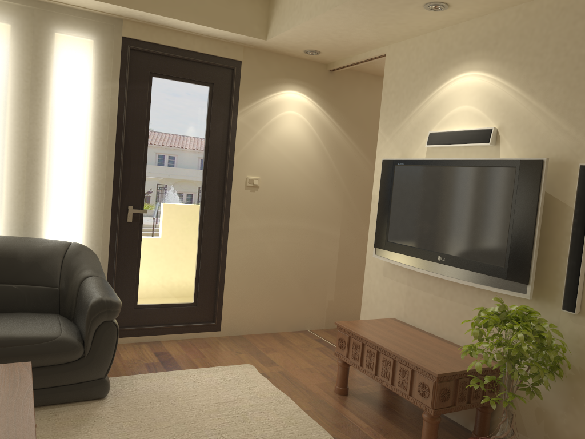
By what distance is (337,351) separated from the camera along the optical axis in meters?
3.55

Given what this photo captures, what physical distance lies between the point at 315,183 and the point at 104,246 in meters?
2.01

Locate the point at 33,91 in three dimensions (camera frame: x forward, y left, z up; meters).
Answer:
(3.69, 1.89, 0.93)

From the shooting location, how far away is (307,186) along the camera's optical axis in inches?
192

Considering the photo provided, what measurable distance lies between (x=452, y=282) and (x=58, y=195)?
2.94 m

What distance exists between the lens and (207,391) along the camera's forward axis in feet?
11.2

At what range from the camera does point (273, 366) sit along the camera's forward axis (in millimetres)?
3974

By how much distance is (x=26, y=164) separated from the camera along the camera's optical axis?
12.2 feet

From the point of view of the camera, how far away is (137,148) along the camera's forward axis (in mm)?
4122

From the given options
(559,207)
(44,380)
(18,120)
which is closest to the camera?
(559,207)

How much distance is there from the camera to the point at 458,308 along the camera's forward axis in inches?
130

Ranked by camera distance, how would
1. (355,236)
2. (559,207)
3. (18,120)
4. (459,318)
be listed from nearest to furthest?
(559,207)
(459,318)
(18,120)
(355,236)

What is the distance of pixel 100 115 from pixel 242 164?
1249 millimetres

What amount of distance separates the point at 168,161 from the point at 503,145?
2624 millimetres

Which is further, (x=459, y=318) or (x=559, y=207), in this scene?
(x=459, y=318)

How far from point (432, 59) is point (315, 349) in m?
2.57

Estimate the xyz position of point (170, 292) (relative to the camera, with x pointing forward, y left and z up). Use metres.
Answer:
(4.40, 1.06, -0.63)

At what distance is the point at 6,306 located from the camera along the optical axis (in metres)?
3.35

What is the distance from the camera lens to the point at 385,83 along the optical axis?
4.06m

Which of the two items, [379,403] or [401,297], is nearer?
[379,403]

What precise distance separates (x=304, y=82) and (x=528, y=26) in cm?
222

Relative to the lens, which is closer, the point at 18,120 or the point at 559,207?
the point at 559,207

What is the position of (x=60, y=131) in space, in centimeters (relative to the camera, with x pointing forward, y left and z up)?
(380, 174, 66)
